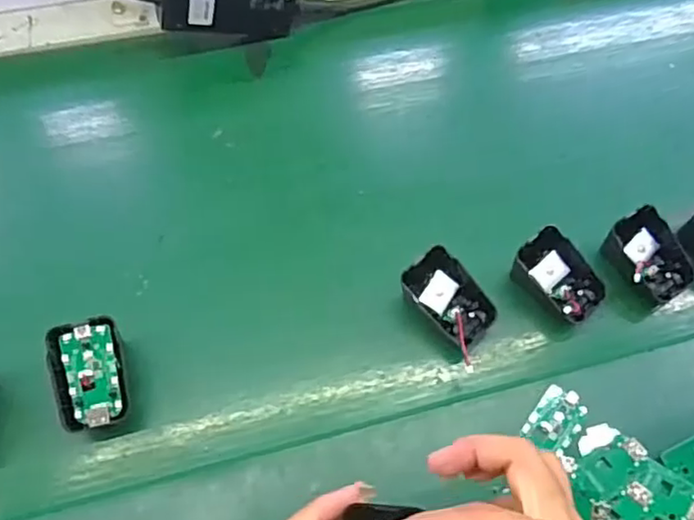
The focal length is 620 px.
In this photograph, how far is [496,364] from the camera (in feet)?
1.444

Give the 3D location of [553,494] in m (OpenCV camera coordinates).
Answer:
(0.097, 0.109, 0.278)

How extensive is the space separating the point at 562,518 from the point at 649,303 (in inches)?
9.14

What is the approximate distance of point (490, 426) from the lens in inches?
16.11

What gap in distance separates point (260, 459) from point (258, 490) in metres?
0.019

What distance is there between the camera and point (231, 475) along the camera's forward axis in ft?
1.321

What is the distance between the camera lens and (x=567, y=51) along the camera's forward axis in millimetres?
584

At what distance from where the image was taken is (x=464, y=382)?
435mm

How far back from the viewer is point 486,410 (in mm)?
415

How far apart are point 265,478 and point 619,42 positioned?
51.0 cm

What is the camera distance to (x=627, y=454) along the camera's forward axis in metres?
0.382

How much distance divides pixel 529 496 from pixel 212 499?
0.211 m

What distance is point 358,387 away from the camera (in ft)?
1.422

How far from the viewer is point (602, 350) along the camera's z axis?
0.439 metres

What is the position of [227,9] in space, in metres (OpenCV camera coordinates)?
(-0.100, -0.217, 0.556)

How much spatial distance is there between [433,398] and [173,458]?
0.177 meters

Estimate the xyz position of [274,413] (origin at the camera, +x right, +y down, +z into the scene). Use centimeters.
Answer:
(-4.8, 10.5, 42.7)
